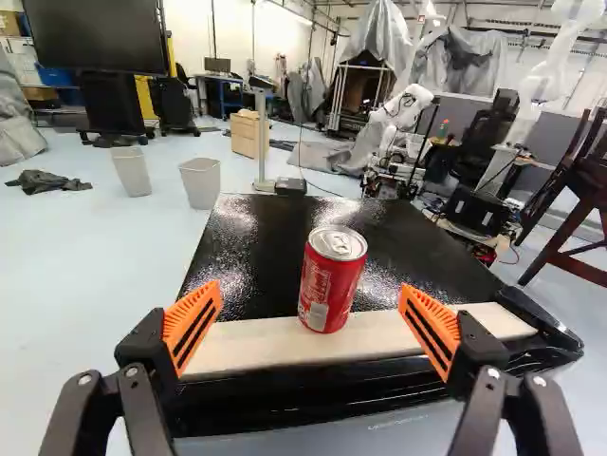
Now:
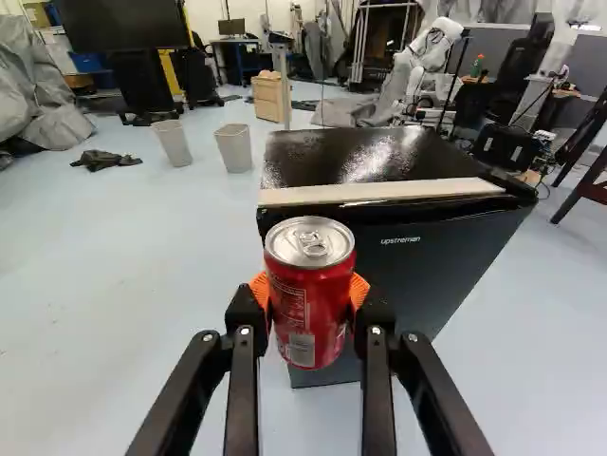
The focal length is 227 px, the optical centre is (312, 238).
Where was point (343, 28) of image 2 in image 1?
[323, 81]
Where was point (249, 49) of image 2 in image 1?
[233, 87]
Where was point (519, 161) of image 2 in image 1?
[489, 226]
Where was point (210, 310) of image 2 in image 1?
hidden
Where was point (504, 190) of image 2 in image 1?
[535, 332]
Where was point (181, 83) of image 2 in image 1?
[156, 109]
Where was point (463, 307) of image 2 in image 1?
hidden
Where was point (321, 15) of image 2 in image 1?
[304, 68]
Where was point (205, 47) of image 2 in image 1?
[188, 78]
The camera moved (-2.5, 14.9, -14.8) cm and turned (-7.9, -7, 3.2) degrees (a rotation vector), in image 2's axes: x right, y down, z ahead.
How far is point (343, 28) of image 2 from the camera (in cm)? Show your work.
In image 1: (323, 81)
Lens distortion: small
With the camera's turn undone = (323, 81) rotated by (7.9, 7, -3.2) degrees = (343, 26)
Parallax in y = 26 - 28 = -2 px, too small to triangulate
Depth by eye: about 622.9 cm
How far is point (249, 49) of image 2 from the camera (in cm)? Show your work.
In image 1: (233, 87)
Lens distortion: small
With the camera's turn undone = (233, 87) rotated by (7.9, 7, -3.2) degrees = (247, 49)
Parallax in x = 247 - 249 = -2 px, too small to triangulate
Depth by eye: about 546.3 cm
